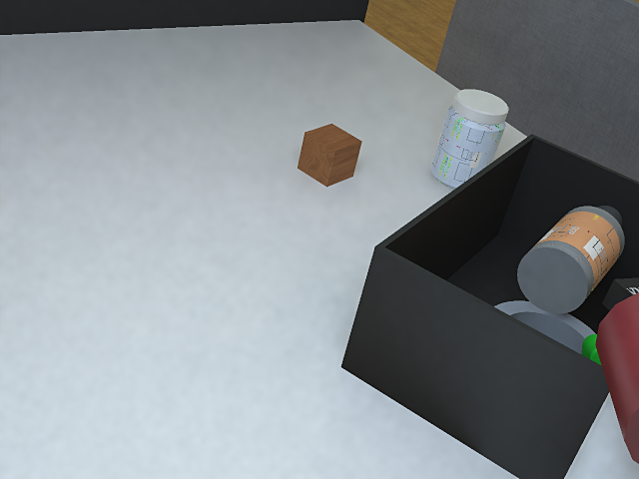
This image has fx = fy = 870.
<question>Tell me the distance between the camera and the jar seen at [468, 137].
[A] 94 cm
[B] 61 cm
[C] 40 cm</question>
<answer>[A] 94 cm</answer>
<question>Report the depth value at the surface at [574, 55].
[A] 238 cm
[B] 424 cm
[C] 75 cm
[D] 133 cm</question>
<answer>[D] 133 cm</answer>
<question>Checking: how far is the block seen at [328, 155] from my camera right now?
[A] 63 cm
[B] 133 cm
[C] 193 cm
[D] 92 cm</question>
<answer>[D] 92 cm</answer>
